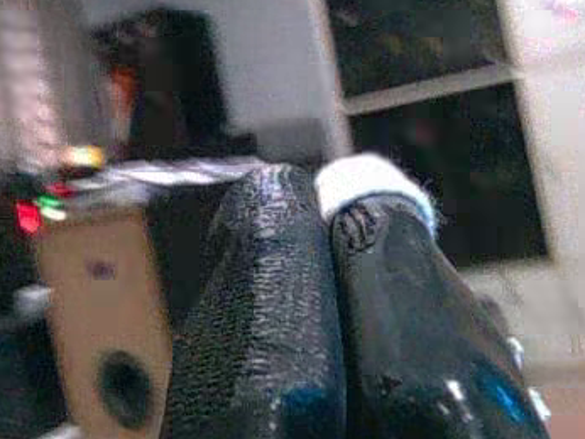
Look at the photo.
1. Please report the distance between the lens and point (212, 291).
Roughly 70 mm.
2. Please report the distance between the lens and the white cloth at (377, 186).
Roughly 97 mm.
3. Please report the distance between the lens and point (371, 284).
Roughly 74 mm.
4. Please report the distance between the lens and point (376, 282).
Roughly 74 mm.
